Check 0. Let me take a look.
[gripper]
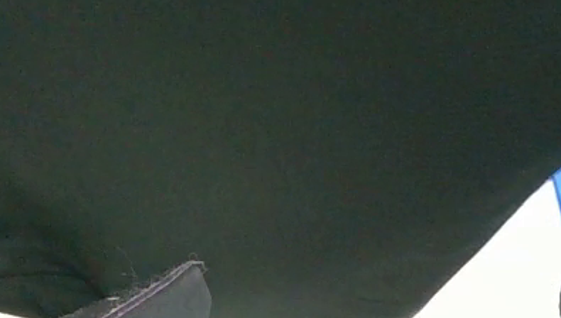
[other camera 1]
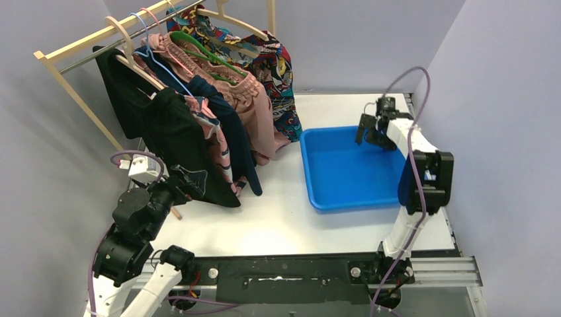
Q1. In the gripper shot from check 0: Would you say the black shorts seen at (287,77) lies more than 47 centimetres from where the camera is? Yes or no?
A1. No.

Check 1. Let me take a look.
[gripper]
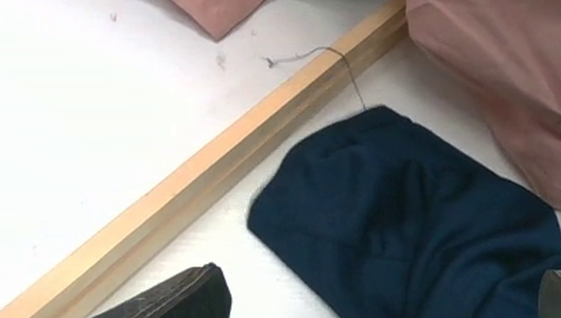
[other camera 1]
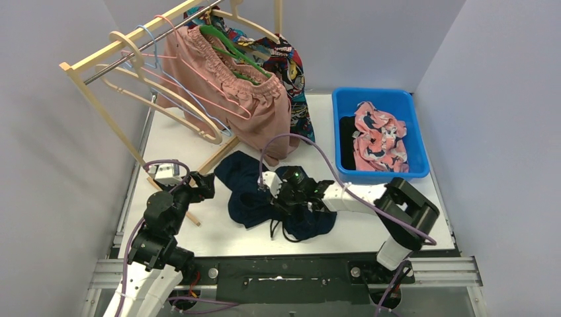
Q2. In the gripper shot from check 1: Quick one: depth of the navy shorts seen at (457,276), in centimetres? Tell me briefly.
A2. About 33.6 centimetres.

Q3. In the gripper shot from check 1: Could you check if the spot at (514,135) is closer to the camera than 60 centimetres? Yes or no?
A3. Yes.

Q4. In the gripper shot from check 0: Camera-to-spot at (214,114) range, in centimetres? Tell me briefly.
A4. The spot at (214,114) sits about 23.5 centimetres away.

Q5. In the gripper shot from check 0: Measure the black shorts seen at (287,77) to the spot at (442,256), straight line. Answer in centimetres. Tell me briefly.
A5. That's roughly 8.4 centimetres.

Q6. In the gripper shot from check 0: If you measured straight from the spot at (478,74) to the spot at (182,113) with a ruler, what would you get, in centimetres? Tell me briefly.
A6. Just about 11.7 centimetres.

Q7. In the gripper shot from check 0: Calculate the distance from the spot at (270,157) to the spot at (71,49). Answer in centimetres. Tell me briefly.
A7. My estimate is 8.2 centimetres.

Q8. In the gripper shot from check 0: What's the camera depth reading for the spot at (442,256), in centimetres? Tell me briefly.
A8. About 21.7 centimetres.

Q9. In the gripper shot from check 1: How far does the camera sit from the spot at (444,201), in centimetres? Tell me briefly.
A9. It's roughly 35.9 centimetres from the lens.

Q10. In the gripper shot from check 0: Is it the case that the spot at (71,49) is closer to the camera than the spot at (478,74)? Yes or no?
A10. No.

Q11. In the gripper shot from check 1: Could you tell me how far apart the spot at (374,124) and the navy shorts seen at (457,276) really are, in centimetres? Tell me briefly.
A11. Straight line: 11.6 centimetres.

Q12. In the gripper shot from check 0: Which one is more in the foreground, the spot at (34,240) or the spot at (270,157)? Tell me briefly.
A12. I'd say the spot at (270,157).

